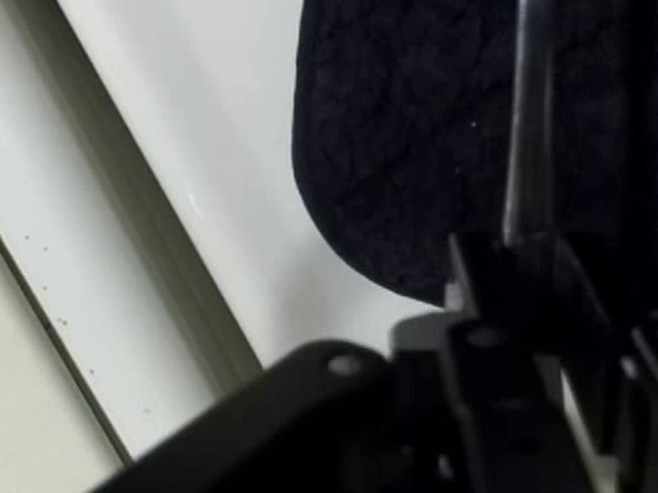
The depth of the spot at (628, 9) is 8.7 inches.
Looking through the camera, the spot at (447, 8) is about 8.8 inches away.
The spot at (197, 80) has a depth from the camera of 9.4 inches.
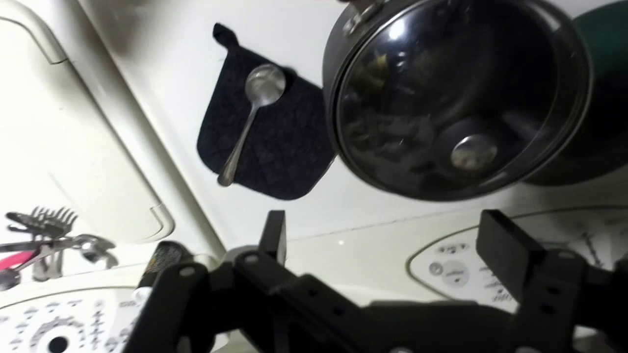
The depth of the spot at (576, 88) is 11.0 inches.
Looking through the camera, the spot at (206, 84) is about 15.2 inches away.
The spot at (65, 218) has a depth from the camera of 19.5 inches.
